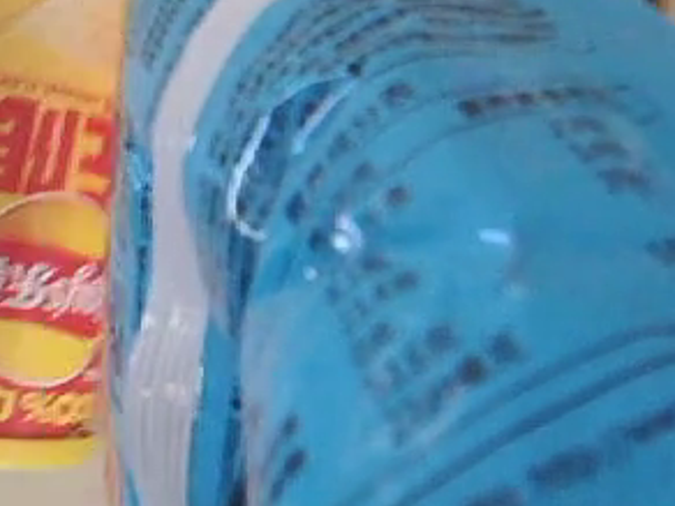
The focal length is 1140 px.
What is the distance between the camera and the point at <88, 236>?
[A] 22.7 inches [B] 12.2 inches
[B]
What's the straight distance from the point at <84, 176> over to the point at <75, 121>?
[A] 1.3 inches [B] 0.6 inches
[B]
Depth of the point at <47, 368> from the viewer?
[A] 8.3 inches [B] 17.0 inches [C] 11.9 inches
[C]
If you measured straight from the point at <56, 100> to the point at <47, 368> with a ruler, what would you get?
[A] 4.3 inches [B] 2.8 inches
[B]
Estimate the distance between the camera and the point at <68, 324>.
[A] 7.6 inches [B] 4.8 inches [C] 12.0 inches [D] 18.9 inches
[C]
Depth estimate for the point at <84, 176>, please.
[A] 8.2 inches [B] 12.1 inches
[B]
